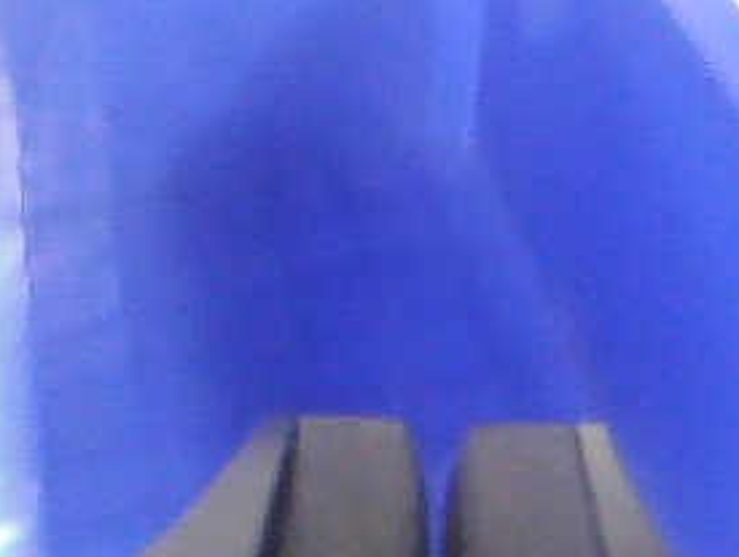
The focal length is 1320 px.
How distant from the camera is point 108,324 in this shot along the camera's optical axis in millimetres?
491

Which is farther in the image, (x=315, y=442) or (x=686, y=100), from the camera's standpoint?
(x=686, y=100)

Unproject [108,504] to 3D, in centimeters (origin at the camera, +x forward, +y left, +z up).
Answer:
(43.6, 8.4, -7.3)

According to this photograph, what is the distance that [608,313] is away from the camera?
0.435m

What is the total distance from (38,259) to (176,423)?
0.100m

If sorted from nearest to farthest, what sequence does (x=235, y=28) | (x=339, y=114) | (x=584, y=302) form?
(x=584, y=302) → (x=235, y=28) → (x=339, y=114)

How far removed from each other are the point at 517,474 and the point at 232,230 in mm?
418

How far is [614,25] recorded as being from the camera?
39.2cm

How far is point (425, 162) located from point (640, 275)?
0.166m

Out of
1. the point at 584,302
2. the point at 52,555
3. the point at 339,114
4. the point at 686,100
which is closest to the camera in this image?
the point at 686,100

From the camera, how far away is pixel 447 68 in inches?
20.48

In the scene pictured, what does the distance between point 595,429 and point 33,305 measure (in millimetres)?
403

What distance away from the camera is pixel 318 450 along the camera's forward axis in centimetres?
12.1

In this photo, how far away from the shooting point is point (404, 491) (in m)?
0.112

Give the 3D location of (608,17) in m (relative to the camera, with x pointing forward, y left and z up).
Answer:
(0.396, -0.072, 0.079)

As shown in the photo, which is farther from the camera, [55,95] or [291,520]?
[55,95]

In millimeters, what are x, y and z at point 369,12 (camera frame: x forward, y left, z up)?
(494, 0, 101)

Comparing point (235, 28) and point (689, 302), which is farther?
point (235, 28)

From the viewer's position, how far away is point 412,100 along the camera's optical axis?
1.731 ft

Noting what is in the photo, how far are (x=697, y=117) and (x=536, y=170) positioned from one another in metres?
0.139

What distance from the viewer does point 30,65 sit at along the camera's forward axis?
475 mm

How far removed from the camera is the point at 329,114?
52.2cm

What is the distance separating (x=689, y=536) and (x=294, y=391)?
0.147 m
